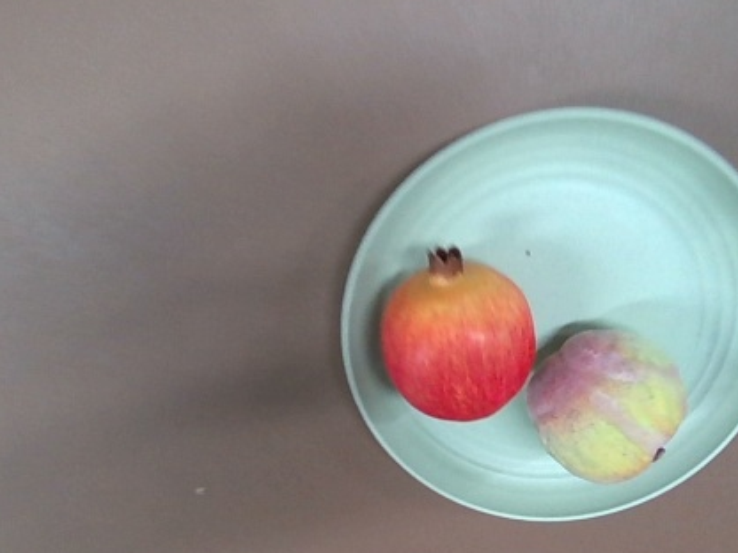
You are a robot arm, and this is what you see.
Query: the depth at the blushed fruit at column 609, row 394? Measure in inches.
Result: 12.7 inches
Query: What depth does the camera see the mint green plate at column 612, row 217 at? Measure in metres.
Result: 0.348 metres
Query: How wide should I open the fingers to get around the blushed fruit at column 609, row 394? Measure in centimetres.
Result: 7.3 centimetres
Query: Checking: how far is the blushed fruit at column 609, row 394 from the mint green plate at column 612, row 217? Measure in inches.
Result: 3.7 inches
